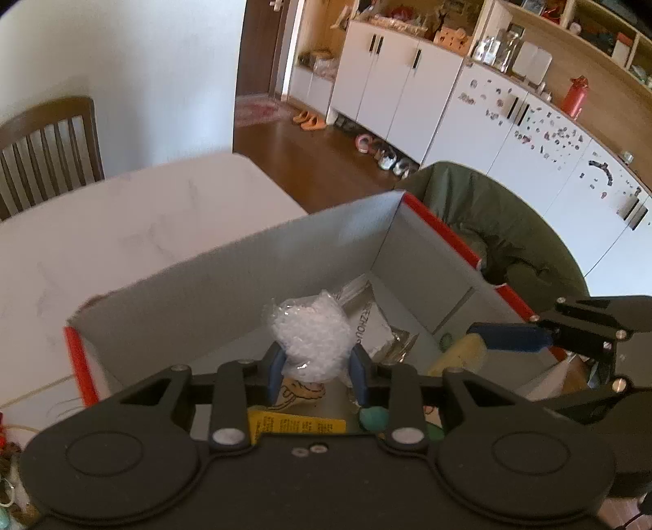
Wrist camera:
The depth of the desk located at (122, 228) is 30.8 cm.
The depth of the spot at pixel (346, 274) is 30.5 cm.
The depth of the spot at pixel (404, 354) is 25.7 cm.
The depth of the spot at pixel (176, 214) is 34.0 cm.
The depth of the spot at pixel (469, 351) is 16.7 cm.
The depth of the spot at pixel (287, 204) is 38.9 cm.
